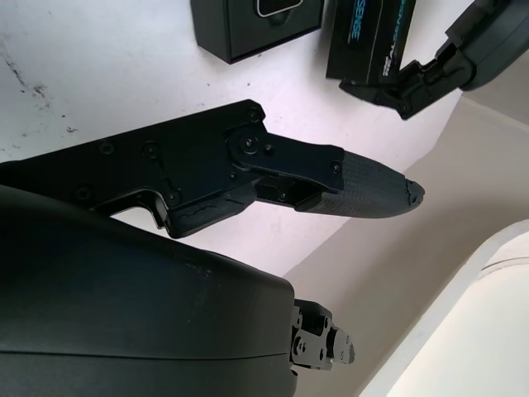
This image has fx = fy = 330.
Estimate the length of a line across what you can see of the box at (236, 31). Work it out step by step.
Real size: about 8.5 cm
Edges: (195, 31), (311, 31)
Apparent size = 311 - 195 = 116 px
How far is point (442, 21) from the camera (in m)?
0.483
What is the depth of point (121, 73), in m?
0.204
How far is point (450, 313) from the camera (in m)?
0.756
